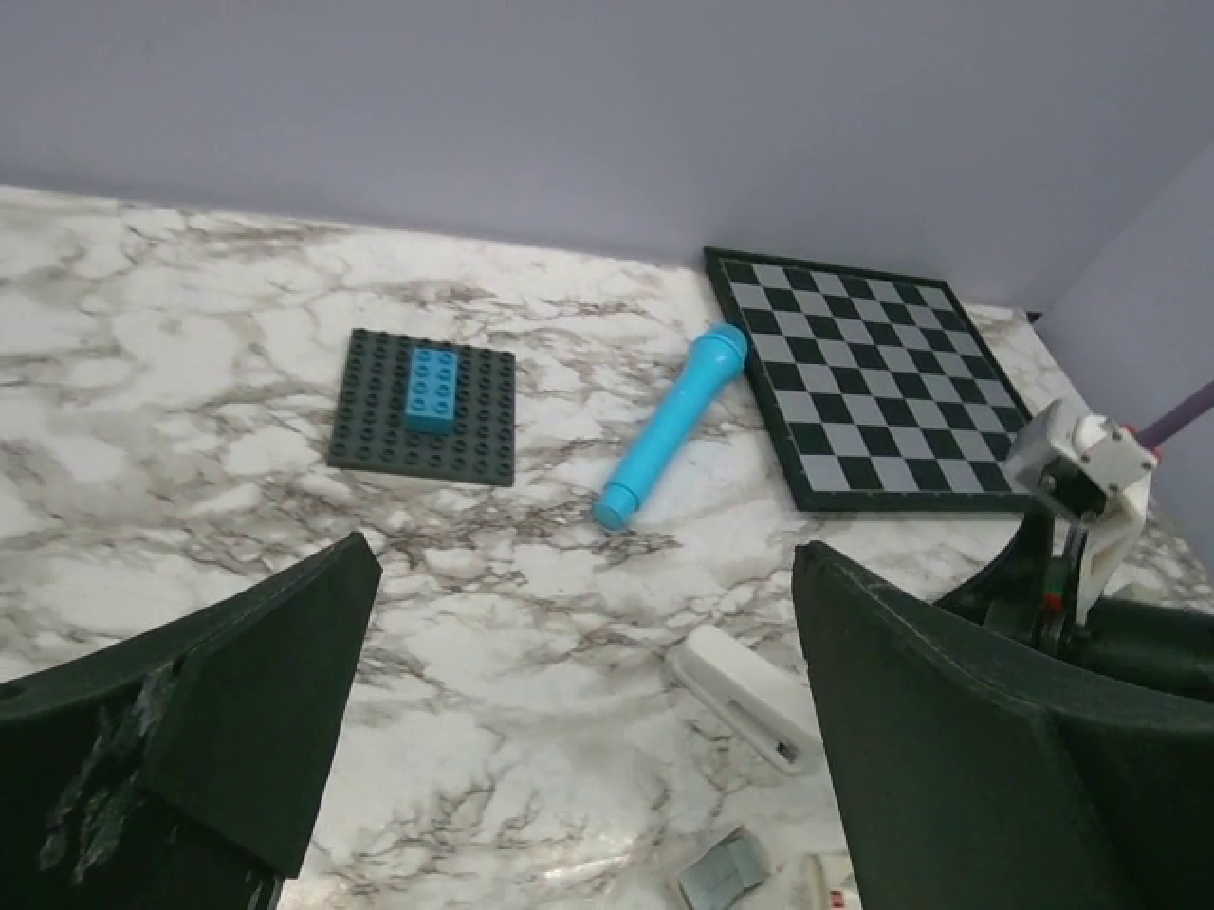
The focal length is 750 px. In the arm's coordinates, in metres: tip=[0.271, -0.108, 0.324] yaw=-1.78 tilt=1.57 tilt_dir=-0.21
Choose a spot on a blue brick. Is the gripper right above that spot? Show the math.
Blue brick: at (437, 368)
Going straight down, the gripper lands at: (435, 871)
Error right in the picture ≈ -0.051 m
Error up in the picture ≈ 0.319 m
Picture right, in the arm's axes = (cos(yaw), sin(yaw)) = (cos(-1.78), sin(-1.78)) = (-0.208, -0.978)
Picture up, in the arm's axes = (-sin(yaw), cos(yaw)) = (0.978, -0.208)
Move = error right × picture right + error up × picture up = -0.051 × (-0.208, -0.978) + 0.319 × (0.978, -0.208) = (0.323, -0.016) m
Goal = tip + move = (0.271, -0.108) + (0.323, -0.016) = (0.594, -0.124) m
Distance to move = √(0.323² + (-0.016)²) = 0.323 m
Lined up (within 0.02 m)? 0.323 ≥ 0.02, so no
